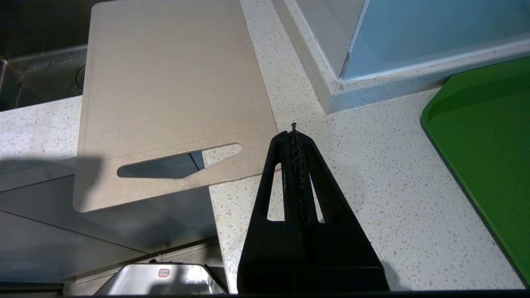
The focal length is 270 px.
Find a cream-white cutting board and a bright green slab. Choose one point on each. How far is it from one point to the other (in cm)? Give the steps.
Cream-white cutting board: pixel (165, 82), depth ~ 36.5 cm
Bright green slab: pixel (488, 145), depth ~ 31.7 cm
Difference in the image plane ~ 41.4 cm
Depth difference = 36.5 - 31.7 = 4.8 cm
Straight-line distance = sqrt(difference in the image plane**2 + depth difference**2) = sqrt(41.4**2 + 4.8**2) = 41.7 cm
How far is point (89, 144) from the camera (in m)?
0.320
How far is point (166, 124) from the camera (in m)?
0.335
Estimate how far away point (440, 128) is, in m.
0.332
